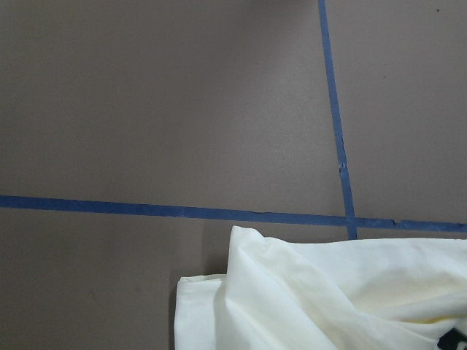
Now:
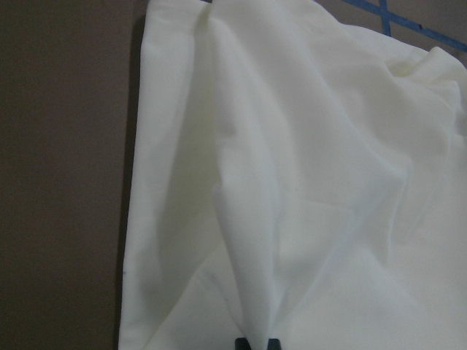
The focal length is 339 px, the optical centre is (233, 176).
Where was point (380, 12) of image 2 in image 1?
[346, 221]
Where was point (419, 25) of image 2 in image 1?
[392, 221]
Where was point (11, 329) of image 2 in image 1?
out of view
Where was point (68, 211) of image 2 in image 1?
out of view
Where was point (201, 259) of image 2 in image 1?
out of view
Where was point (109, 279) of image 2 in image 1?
out of view
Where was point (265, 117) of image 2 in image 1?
out of view
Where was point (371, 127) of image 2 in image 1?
out of view
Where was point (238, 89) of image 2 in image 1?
out of view
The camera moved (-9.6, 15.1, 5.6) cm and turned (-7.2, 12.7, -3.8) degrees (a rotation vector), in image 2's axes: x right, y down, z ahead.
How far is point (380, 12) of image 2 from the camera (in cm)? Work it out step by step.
Same point in image 1: (346, 221)
Lens distortion: small
Without the rotation = (346, 221) rotated by (7.2, -12.7, 3.8) degrees = (265, 181)
Disparity in y = 181 - 12 = 169 px
Pixels from centre = 181 - 176 = 5 px
Depth = (focal length * move down - pixels from centre * move ahead) / disparity = (339 * 15.1 - 5 * 5.6) / 169 = (5118.9 - 28) / 169 = 5090.9 / 169 = 30.1 cm
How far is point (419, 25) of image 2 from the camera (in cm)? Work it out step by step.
Same point in image 1: (392, 221)
Lens distortion: small
Without the rotation = (392, 221) rotated by (7.2, -12.7, 3.8) degrees = (305, 184)
Disparity in y = 184 - 25 = 159 px
Pixels from centre = 184 - 176 = 8 px
Depth = (focal length * move down - pixels from centre * move ahead) / disparity = (339 * 15.1 - 8 * 5.6) / 159 = (5118.9 - 44.8) / 159 = 5074.1 / 159 = 31.9 cm
